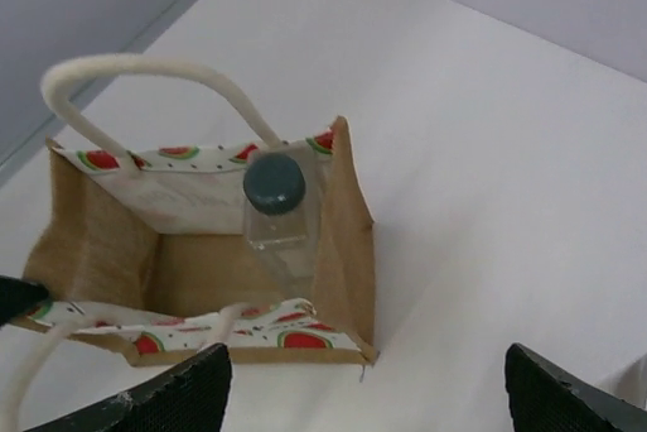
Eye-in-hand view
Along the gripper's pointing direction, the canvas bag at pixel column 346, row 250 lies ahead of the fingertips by 16.8 centimetres.
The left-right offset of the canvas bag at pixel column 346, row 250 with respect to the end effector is 1.9 centimetres to the left.
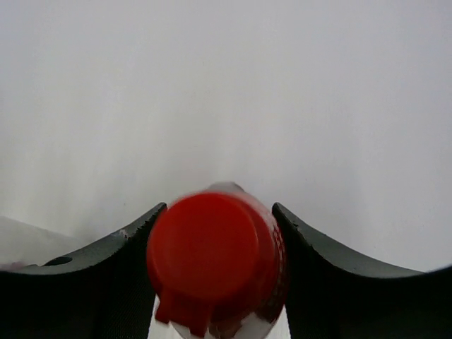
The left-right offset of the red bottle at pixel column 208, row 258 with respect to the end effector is 0.1 centimetres to the left.
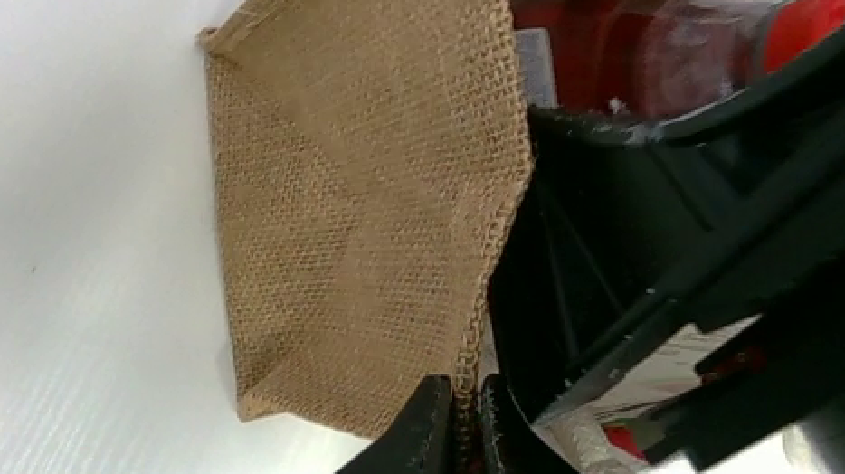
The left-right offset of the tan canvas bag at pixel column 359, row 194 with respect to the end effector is 2.8 centimetres to the left.
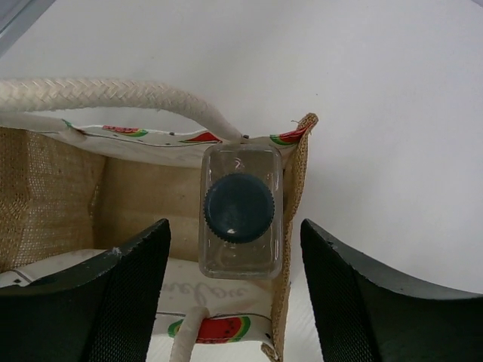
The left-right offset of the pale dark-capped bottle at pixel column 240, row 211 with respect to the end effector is 0.3 centimetres to the right.
